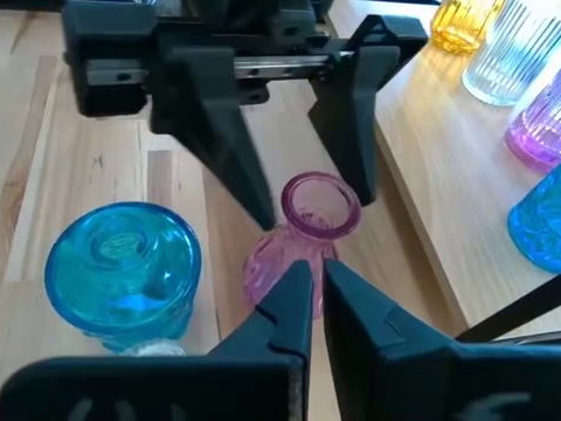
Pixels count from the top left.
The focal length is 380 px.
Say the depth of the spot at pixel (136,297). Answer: around 16.5 centimeters
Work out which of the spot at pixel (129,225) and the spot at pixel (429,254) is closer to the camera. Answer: the spot at pixel (129,225)
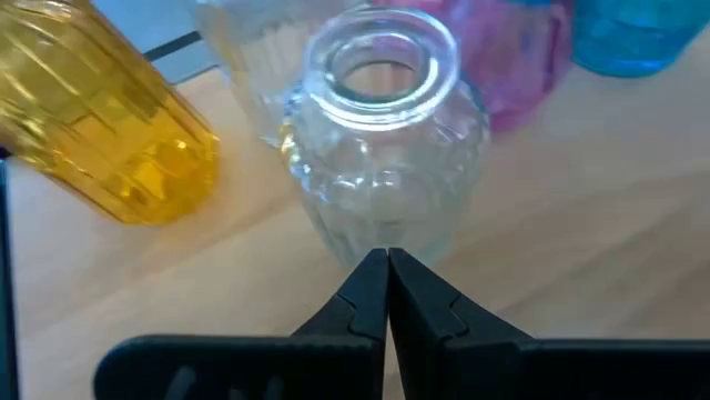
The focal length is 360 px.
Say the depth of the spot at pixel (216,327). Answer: around 15.6 centimeters
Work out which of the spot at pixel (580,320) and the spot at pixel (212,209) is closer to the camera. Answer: the spot at pixel (580,320)
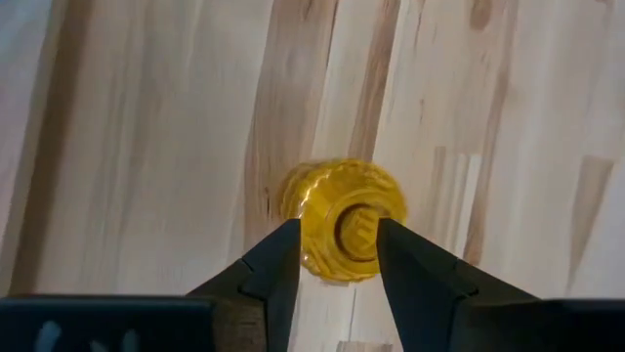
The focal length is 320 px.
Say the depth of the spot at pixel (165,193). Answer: around 20.5 centimeters
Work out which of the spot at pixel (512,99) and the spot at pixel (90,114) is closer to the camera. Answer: the spot at pixel (90,114)
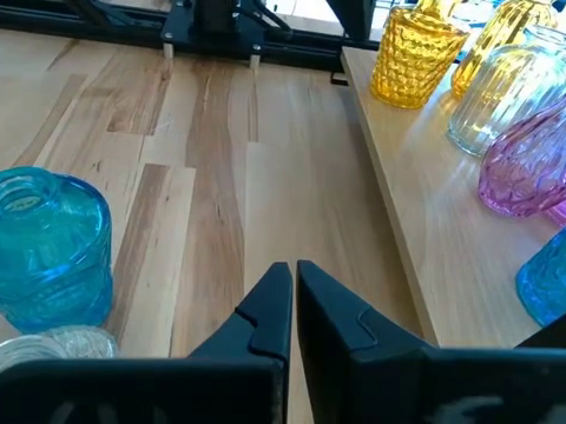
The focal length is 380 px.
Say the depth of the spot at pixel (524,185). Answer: around 27.3 centimeters
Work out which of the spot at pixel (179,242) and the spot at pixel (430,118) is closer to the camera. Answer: the spot at pixel (179,242)
